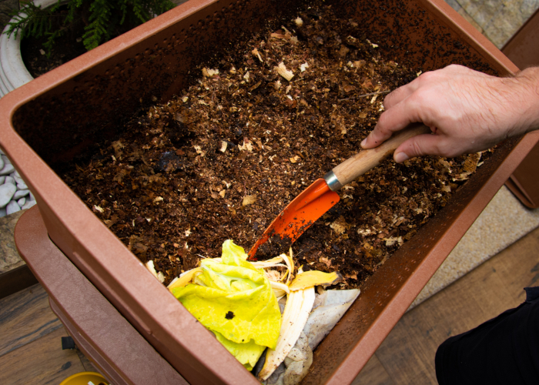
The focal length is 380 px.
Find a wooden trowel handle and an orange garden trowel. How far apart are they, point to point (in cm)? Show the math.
Wooden trowel handle: at (373, 155), depth ~ 36.1 cm
Orange garden trowel: at (327, 190), depth ~ 39.5 cm
Offset across the image ~ 5.1 cm
Depth offset = 39.5 - 36.1 = 3.4 cm
Distance = sqrt(offset across the image**2 + depth offset**2) = sqrt(5.1**2 + 3.4**2) = 6.1 cm
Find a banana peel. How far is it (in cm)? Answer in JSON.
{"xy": [289, 329], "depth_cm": 35.5}
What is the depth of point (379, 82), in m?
0.469
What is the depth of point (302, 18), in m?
0.476
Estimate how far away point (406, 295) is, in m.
0.326
